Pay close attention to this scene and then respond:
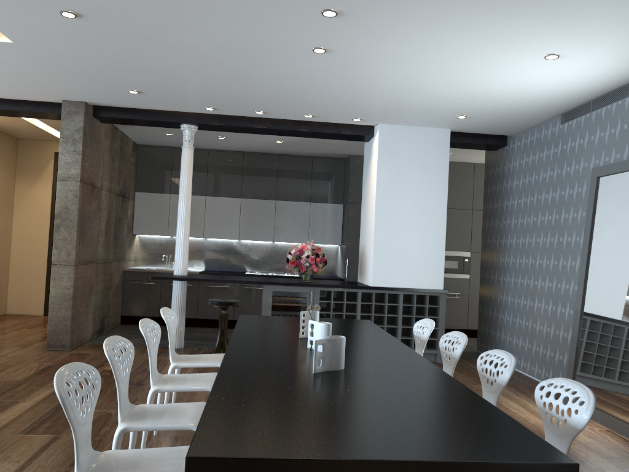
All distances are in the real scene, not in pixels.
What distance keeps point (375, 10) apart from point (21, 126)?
664 centimetres

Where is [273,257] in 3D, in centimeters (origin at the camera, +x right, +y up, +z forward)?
(-73, -39, 978)

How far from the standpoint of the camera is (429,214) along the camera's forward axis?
22.7ft

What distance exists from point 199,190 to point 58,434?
236 inches

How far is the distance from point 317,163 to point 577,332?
544cm

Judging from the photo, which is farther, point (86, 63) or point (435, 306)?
point (435, 306)

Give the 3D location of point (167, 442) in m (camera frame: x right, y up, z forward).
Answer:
(-1.00, -1.39, 3.69)

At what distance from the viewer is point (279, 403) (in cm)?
217

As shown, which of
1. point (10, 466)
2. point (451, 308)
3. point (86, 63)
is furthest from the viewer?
point (451, 308)

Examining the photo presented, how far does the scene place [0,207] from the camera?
884 cm

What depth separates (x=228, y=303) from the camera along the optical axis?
648 centimetres

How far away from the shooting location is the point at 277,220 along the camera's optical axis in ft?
30.9

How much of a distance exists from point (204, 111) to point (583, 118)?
4290 millimetres

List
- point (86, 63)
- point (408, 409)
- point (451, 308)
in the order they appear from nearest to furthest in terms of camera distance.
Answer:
1. point (408, 409)
2. point (86, 63)
3. point (451, 308)

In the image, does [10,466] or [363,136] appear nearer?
[10,466]

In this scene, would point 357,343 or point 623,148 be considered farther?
point 623,148

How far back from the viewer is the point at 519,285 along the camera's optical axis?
6.76 metres

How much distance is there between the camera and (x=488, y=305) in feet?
25.2

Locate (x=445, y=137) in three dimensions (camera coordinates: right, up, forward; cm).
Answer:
(168, 125, 698)

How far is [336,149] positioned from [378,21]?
493 centimetres

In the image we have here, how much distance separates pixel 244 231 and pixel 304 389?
7.12m

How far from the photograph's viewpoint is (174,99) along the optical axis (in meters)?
6.27

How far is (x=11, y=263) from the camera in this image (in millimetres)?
9245
